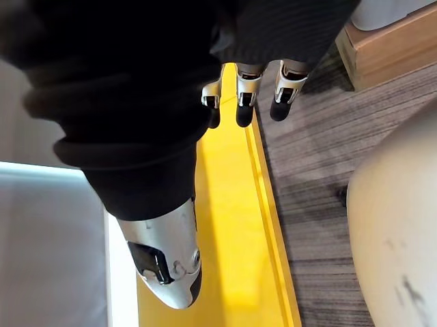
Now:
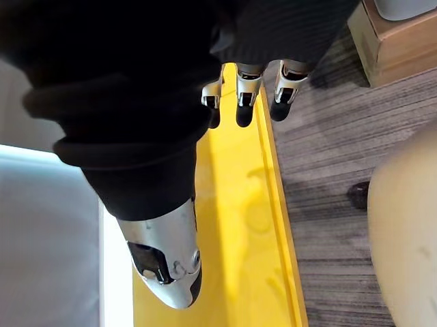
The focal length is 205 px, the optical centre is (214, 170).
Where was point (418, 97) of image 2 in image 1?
[401, 98]
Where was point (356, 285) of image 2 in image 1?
[350, 283]
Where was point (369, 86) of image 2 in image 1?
[353, 90]
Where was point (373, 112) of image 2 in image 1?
[359, 115]
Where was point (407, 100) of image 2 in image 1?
[391, 102]
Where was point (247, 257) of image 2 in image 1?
[241, 259]
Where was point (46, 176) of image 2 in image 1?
[52, 188]
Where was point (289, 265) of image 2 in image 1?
[279, 266]
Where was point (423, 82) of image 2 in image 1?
[405, 84]
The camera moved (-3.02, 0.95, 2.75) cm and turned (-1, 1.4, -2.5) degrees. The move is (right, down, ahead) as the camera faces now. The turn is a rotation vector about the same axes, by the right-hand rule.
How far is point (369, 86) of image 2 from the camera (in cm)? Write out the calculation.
In image 1: (353, 90)
Lens distortion: small
With the camera's turn undone = (353, 90) rotated by (1, -1.4, 2.5) degrees = (350, 93)
Shift in x = 350 - 369 = -19 px
Pixels from centre = 350 - 214 = 136 px
Depth = (focal length * move right - pixels from centre * move ahead) / shift = (205 * (-3.02) - 136 * 2.75) / (-19) = (-619.1 - 374) / (-19) = -993.1 / (-19) = 52.3 cm
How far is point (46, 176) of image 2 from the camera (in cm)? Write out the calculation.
In image 1: (52, 188)
Lens distortion: small
With the camera's turn undone = (52, 188) rotated by (1, -1.4, 2.5) degrees = (43, 177)
Shift in x = 43 - 46 = -3 px, too small to triangulate
Depth ≈ 75.7 cm
